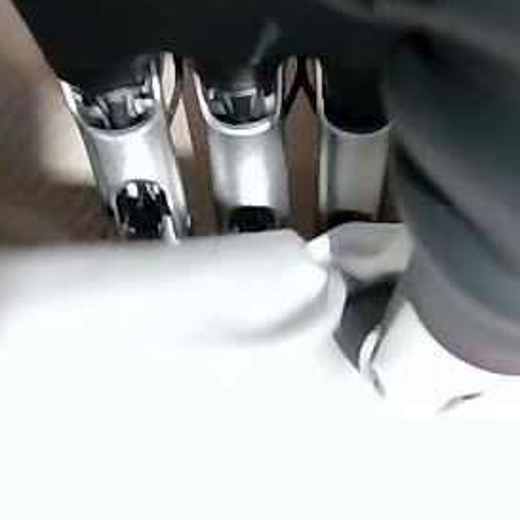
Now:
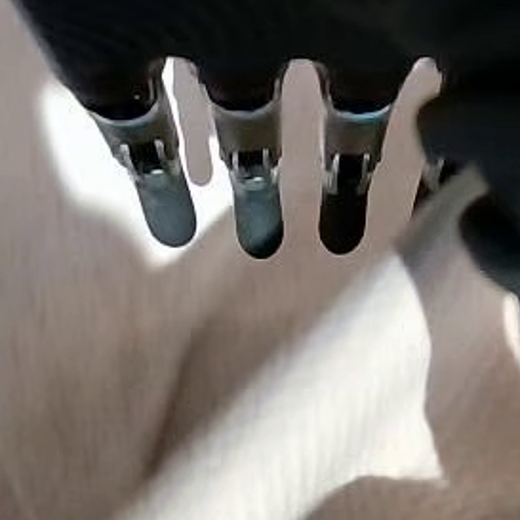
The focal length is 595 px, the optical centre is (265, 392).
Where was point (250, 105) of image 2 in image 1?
moved
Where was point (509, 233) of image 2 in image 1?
on the gripper
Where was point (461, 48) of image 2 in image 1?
on the gripper
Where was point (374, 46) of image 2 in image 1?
on the gripper
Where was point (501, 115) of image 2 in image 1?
on the gripper
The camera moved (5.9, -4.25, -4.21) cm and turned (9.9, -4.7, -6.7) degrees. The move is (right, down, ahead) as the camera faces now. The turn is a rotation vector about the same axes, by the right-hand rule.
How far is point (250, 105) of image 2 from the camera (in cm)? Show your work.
In image 1: it moved, so can't triangulate
Estimated depth ≈ 14.2 cm
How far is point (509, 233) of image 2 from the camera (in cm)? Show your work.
In image 1: it moves with the camera, so can't triangulate
Estimated depth ≈ 7.9 cm
